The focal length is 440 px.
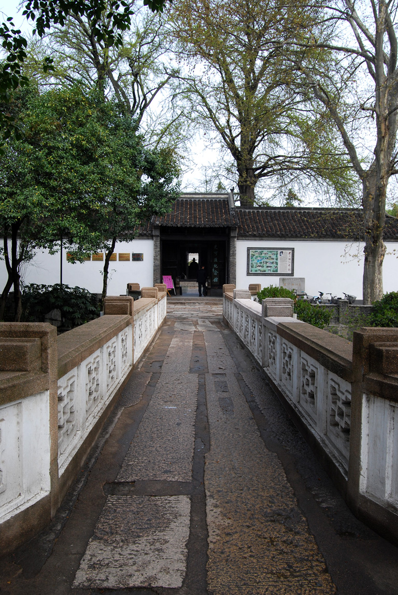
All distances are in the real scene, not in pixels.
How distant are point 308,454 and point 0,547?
2.34m

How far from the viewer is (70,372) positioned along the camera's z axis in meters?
3.04

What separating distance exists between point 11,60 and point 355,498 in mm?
6200

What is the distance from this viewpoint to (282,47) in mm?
12516

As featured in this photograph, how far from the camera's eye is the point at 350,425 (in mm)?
2795

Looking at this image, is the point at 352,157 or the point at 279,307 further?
the point at 352,157

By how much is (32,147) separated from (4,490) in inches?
331

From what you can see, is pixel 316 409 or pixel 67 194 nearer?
pixel 316 409

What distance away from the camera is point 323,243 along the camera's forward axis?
20.8 m

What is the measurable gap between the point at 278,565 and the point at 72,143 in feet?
30.6

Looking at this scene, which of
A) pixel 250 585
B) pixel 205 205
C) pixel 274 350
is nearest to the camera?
pixel 250 585

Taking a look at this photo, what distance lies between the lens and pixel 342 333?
36.7 ft

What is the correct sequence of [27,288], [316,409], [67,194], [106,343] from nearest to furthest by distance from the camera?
1. [316,409]
2. [106,343]
3. [67,194]
4. [27,288]

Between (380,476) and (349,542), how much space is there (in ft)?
1.27

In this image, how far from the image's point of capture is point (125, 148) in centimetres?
1098

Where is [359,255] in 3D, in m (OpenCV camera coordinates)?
(7.58, -1.98, 20.69)

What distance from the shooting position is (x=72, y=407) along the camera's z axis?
10.2ft

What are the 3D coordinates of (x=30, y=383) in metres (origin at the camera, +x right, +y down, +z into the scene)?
(-0.89, 0.45, 2.31)

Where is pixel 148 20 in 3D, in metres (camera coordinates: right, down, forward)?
(-2.43, -13.45, 21.33)

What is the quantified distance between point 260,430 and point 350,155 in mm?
12226

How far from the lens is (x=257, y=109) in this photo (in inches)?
613

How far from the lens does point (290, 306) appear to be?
5809 millimetres

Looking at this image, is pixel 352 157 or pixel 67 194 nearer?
pixel 67 194
